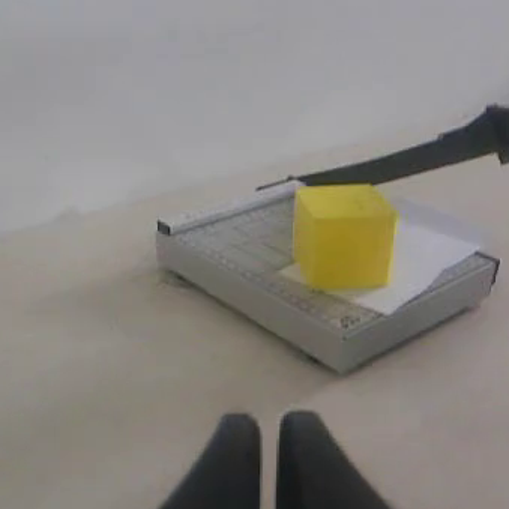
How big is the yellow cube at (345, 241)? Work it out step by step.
Actual size ≈ 8.0 cm
Edge pixels: (345, 185), (345, 287)
Size in the image = 287 - 185 = 102 px
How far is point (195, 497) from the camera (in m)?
0.096
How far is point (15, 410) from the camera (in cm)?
46.3
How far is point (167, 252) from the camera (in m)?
0.613
